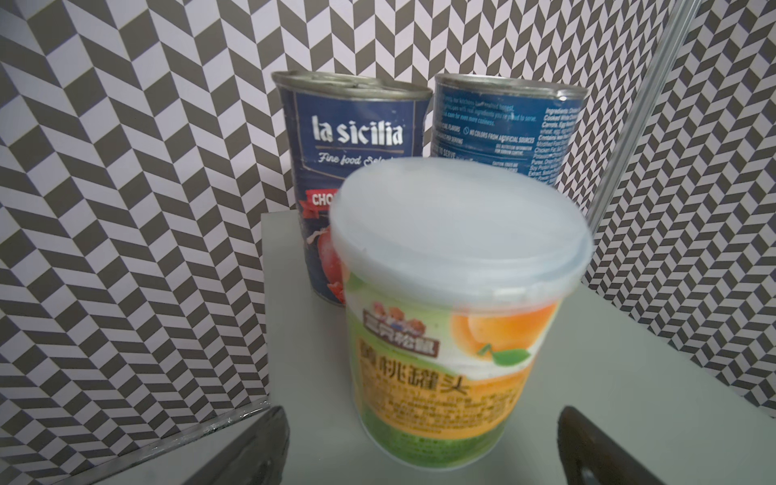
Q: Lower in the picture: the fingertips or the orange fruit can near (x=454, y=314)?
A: the fingertips
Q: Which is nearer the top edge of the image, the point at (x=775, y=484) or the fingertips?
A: the fingertips
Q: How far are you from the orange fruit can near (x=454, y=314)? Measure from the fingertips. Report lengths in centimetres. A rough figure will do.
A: 5 cm
